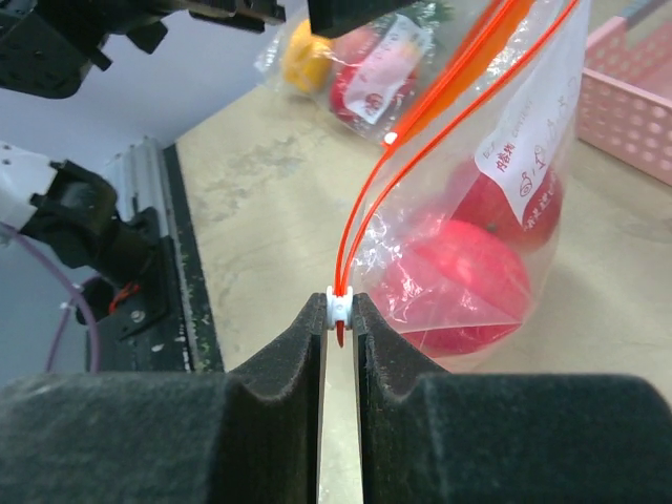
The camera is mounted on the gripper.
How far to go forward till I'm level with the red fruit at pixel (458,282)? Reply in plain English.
The approach-axis offset between the TCP and the red fruit at pixel (458,282) is 0.022 m.

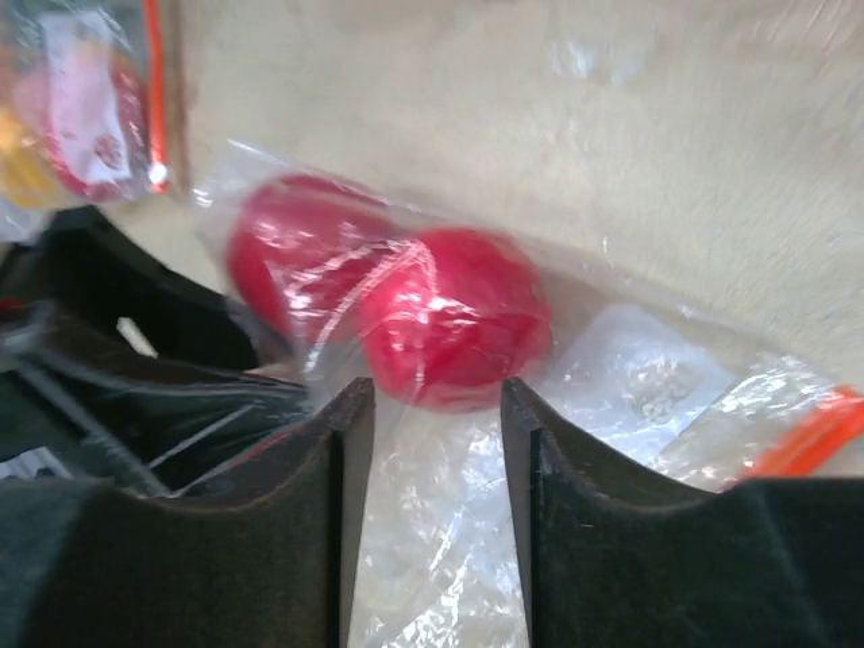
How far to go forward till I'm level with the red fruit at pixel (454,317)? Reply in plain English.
The approach-axis offset between the TCP and the red fruit at pixel (454,317) is 0.032 m.

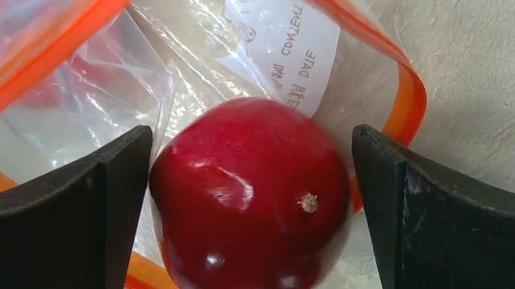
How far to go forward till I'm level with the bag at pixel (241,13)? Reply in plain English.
The approach-axis offset between the TCP and the bag at pixel (241,13) is 0.058 m.

